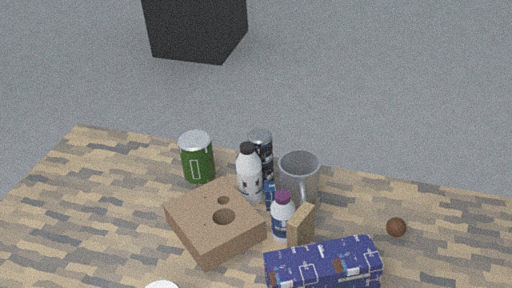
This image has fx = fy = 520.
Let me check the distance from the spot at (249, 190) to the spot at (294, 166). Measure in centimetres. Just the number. 11
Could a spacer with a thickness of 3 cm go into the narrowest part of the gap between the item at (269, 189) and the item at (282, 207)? Yep.
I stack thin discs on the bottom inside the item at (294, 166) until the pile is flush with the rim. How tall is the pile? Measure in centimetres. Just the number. 10
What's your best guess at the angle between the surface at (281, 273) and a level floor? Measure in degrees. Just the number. 0
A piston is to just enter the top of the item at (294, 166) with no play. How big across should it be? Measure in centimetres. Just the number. 8
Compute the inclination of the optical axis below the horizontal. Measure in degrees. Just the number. 38
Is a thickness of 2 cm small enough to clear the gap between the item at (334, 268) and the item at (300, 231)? Yep.
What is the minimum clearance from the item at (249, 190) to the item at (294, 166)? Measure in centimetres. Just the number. 4
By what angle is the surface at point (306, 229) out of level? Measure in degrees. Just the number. 90
